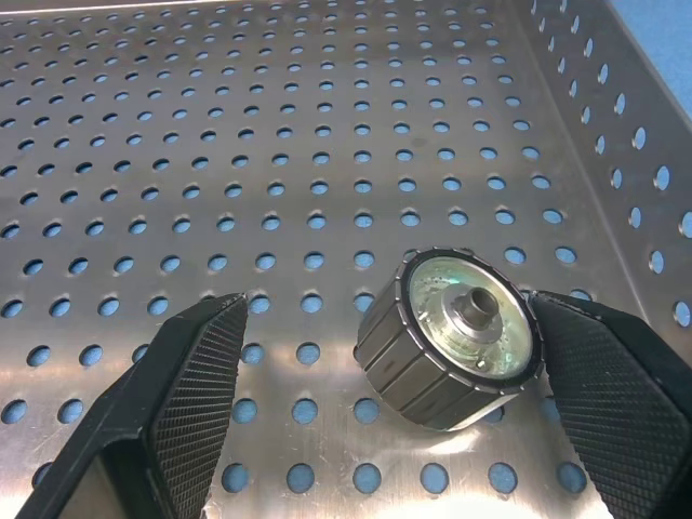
What gripper opening do I need for the shiny ribbed silver metal roller at (450, 345)? Answer: 3.7 cm
Depth to the shiny ribbed silver metal roller at (450, 345), please. Answer: 9.4 cm
